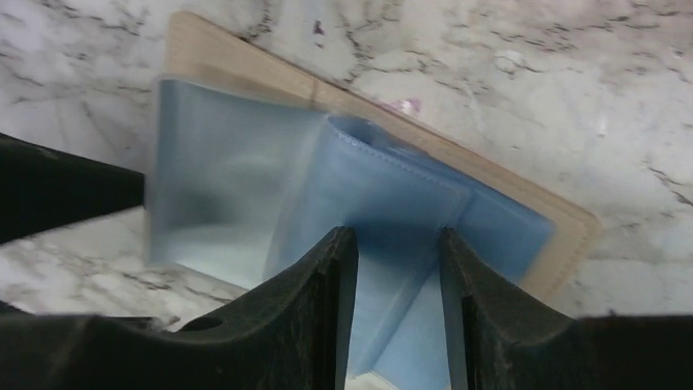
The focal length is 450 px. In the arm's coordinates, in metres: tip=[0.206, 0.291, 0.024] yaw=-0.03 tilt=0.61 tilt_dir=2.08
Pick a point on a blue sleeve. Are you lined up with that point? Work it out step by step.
Blue sleeve: pixel (406, 190)
Going straight down, the gripper lands at: (396, 238)
Offset right in the picture: about 0.003 m
Offset up in the picture: about 0.018 m
Picture right, in the arm's axes = (cos(yaw), sin(yaw)) = (cos(-0.03), sin(-0.03)) = (1.000, -0.030)
Picture up, in the arm's axes = (-sin(yaw), cos(yaw)) = (0.030, 1.000)
Move = offset right * picture right + offset up * picture up = 0.003 * (1.000, -0.030) + 0.018 * (0.030, 1.000) = (0.004, 0.018) m
Goal = tip + move = (0.206, 0.291) + (0.004, 0.018) = (0.210, 0.309) m
Length of the move = sqrt(0.004^2 + 0.018^2) = 0.018 m
Lined up (within 0.02 m)? 0.018 < 0.02, so yes
